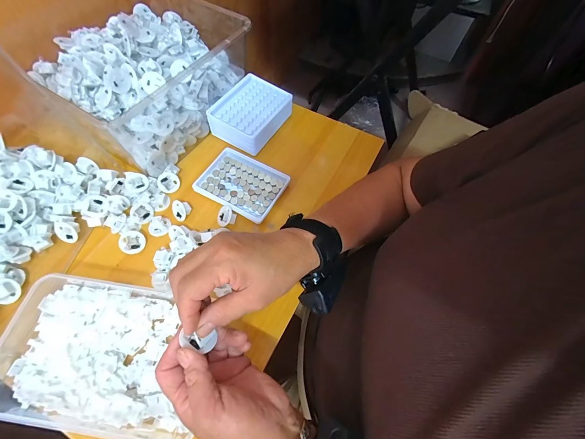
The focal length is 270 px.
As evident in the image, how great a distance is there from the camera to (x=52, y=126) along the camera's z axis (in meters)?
0.427

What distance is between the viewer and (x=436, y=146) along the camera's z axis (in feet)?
1.998

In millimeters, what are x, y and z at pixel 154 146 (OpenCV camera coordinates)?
(-219, -116, 433)

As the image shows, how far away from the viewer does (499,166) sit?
21.3cm

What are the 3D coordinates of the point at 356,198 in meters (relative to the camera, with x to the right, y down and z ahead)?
(0.079, -0.026, 0.340)

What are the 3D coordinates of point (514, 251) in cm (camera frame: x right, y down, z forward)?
(14.3, 2.1, 17.6)

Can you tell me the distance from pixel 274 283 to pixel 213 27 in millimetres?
523

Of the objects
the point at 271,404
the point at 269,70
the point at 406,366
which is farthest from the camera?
the point at 269,70

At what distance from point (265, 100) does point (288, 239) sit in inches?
13.31

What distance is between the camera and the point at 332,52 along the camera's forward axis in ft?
4.295

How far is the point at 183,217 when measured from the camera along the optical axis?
1.384 feet

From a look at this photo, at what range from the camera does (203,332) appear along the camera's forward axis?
9.25 inches

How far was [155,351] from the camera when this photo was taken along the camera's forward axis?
33.1 centimetres

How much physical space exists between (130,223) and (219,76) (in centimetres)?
29.9

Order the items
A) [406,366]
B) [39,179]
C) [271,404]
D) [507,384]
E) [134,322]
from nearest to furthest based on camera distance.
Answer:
[507,384] < [406,366] < [271,404] < [134,322] < [39,179]

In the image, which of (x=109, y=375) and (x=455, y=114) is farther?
(x=455, y=114)

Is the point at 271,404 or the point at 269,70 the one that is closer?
the point at 271,404

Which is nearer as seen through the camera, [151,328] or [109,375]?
[109,375]

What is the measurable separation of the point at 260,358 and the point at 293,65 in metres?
1.370

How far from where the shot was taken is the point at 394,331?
22.5cm

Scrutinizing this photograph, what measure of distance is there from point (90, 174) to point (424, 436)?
52.0 centimetres

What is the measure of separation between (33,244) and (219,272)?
1.115ft

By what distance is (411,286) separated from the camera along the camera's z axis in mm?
227
